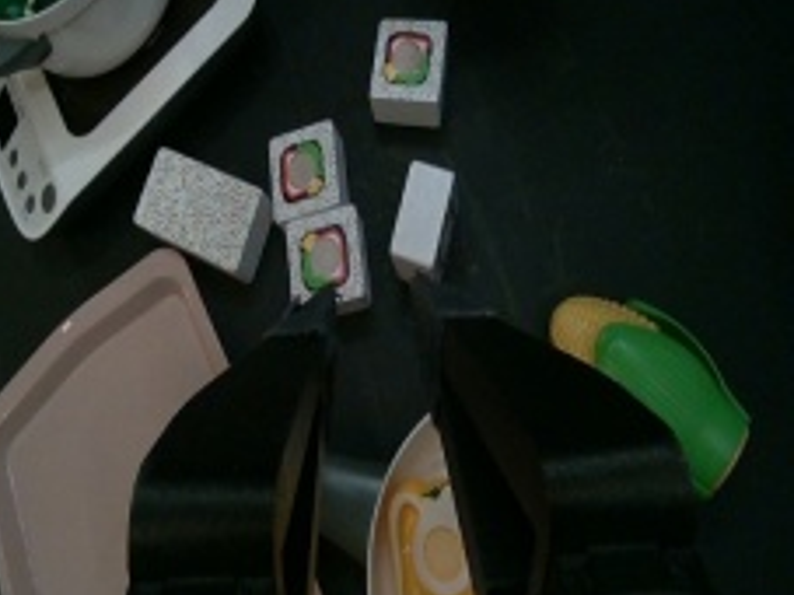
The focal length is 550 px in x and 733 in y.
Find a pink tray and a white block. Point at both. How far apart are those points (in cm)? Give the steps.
Pink tray: at (57, 453), depth ≈ 30.2 cm
White block: at (218, 218), depth ≈ 29.3 cm
Offset in the image plane ≈ 13.4 cm
Depth offset = 30.2 - 29.3 = 0.9 cm
Distance = sqrt(offset in the image plane^2 + depth offset^2) = sqrt(13.4^2 + 0.9^2) = 13.4 cm
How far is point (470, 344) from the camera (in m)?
0.105
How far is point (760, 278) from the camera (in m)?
0.245
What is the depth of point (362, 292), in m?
0.266
